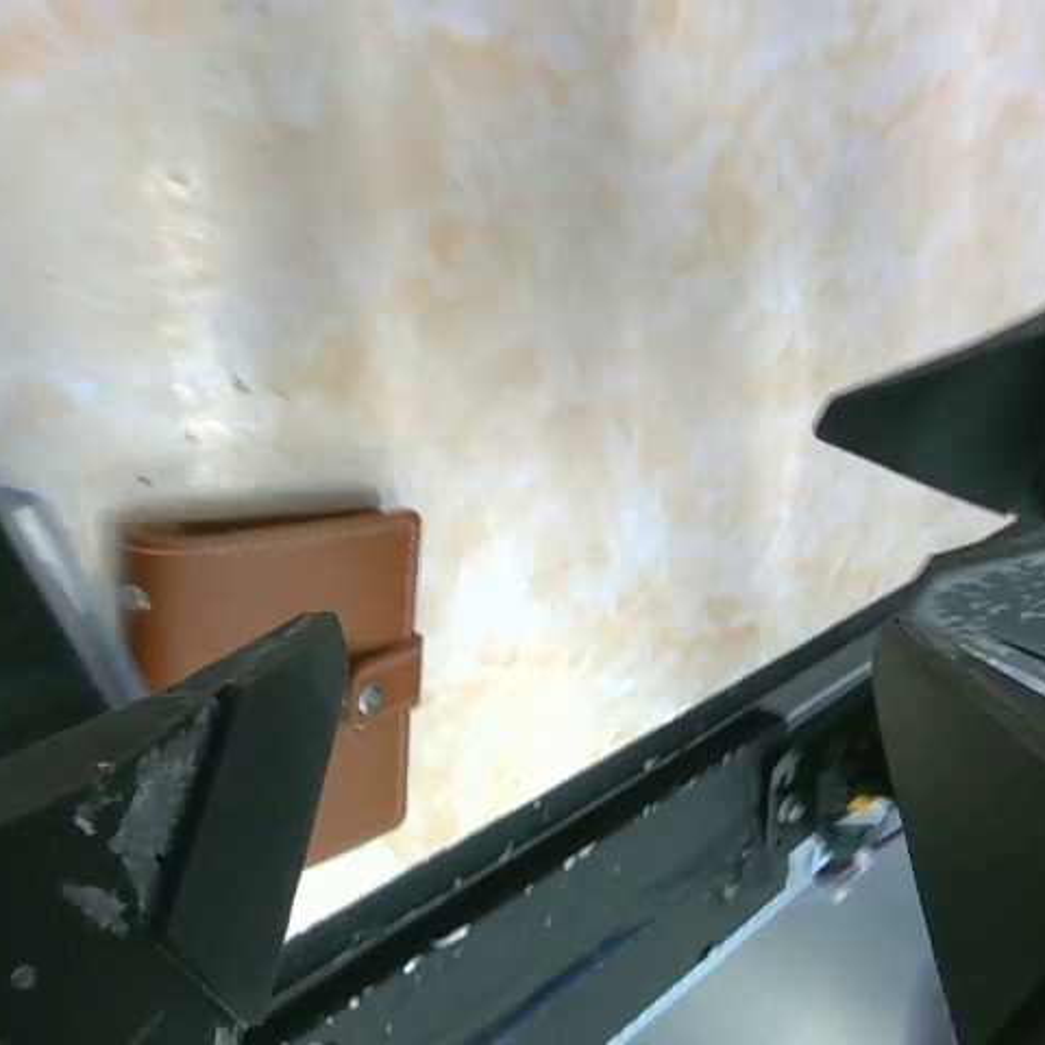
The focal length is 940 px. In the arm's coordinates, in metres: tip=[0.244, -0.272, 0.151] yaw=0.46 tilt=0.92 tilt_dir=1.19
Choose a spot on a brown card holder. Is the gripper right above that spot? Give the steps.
Brown card holder: pixel (229, 578)
Spot straight below the gripper: (229, 479)
Error right in the picture ~ -0.008 m
Error up in the picture ~ -0.021 m
Picture right, in the arm's axes = (cos(yaw), sin(yaw)) = (cos(0.46), sin(0.46)) = (0.896, 0.444)
Picture up, in the arm's axes = (-sin(yaw), cos(yaw)) = (-0.444, 0.896)
Move = error right * picture right + error up * picture up = -0.008 * (0.896, 0.444) + (-0.021) * (-0.444, 0.896) = (0.002, -0.022) m
New position = tip + move = (0.244, -0.272) + (0.002, -0.022) = (0.246, -0.294) m
Length of the move = sqrt(0.002**2 + (-0.022)**2) = 0.022 m
Lined up (within 0.02 m)? 0.022 >= 0.02, so no
